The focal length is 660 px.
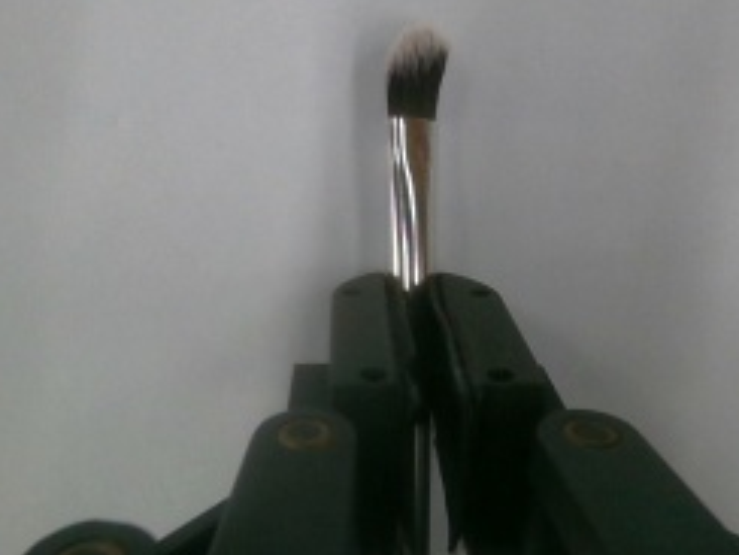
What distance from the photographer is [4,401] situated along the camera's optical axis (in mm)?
105

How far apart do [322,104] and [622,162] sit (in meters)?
0.050

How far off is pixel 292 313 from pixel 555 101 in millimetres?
55

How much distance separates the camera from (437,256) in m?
0.105

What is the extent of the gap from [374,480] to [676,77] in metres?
0.082

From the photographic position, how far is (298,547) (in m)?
0.054

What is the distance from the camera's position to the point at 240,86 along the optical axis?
4.07 inches

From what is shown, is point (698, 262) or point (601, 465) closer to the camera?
point (601, 465)

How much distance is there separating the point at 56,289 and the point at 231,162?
0.115 feet

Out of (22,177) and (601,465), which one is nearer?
(601,465)

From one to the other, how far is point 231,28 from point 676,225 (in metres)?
0.080

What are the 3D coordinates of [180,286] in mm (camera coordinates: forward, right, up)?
(106, -31, -1)

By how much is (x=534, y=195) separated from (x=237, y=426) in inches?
2.45

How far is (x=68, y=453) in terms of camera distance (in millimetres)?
107

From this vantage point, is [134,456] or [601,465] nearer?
[601,465]

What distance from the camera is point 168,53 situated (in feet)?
0.334

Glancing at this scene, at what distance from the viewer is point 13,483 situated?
10.7 centimetres

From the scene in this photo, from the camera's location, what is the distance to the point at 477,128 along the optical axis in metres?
0.107

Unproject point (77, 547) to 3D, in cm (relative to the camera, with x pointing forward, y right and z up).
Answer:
(5.7, -2.6, -2.4)

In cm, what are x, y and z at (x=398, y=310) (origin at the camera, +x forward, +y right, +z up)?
(8.7, 0.4, -0.4)

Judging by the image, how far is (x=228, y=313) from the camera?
10.7cm
